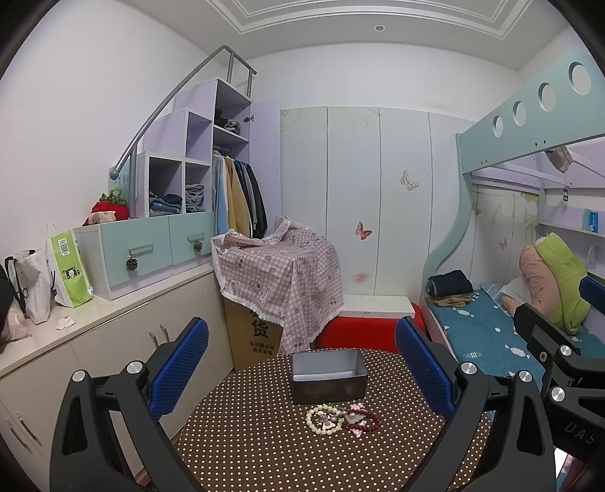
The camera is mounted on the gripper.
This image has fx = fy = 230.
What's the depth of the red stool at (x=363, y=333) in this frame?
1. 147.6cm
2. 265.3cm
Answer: 1. 147.6cm
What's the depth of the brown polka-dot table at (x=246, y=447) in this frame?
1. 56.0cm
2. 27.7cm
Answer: 2. 27.7cm
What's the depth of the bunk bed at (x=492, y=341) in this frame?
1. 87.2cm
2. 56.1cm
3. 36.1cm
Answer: 1. 87.2cm
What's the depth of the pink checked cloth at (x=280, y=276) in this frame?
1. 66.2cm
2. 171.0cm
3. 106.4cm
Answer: 3. 106.4cm
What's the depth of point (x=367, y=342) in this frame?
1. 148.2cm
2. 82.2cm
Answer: 1. 148.2cm
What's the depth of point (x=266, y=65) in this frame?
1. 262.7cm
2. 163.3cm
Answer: 2. 163.3cm
